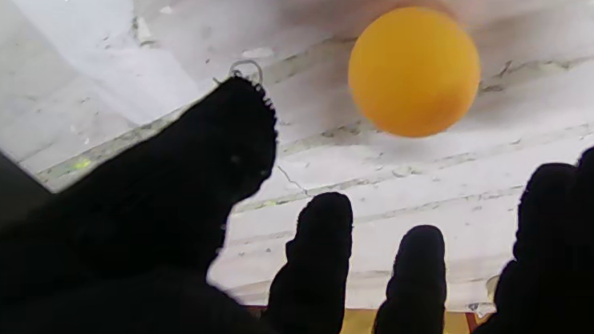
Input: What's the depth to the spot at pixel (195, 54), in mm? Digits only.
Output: 166
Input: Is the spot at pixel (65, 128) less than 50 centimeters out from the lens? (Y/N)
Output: Y
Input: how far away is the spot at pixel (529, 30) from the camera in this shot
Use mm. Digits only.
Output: 132
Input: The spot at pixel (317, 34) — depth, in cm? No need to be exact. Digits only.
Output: 15
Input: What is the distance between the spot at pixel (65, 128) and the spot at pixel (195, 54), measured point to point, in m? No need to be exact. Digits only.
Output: 0.10
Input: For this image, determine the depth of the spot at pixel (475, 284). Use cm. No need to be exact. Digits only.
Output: 39
